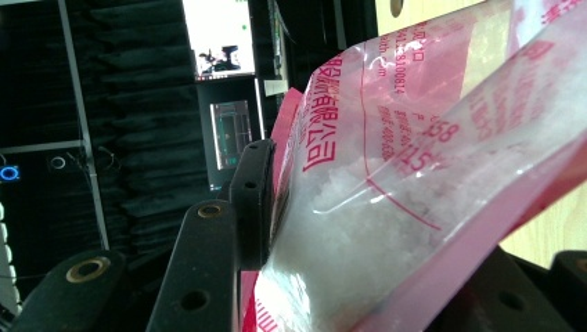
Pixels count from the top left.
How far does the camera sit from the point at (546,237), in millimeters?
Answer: 244 mm
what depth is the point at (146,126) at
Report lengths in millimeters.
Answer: 1963 mm
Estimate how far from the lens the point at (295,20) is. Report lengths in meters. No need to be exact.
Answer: 1.05 m
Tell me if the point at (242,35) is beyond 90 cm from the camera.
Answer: Yes
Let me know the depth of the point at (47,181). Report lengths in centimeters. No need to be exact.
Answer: 201 cm
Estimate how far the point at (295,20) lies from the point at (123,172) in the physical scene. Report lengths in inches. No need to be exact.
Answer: 62 in
